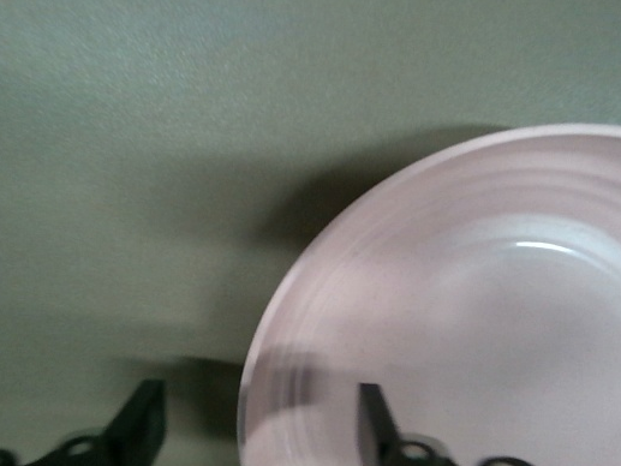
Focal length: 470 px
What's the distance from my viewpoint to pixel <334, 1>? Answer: 15.1 centimeters
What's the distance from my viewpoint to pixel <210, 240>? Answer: 16.4 centimeters
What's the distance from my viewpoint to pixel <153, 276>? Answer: 16.5 centimeters
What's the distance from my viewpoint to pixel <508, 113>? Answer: 16.2 centimeters
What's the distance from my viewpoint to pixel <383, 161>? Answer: 16.3 centimeters
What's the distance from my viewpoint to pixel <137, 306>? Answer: 16.6 centimeters
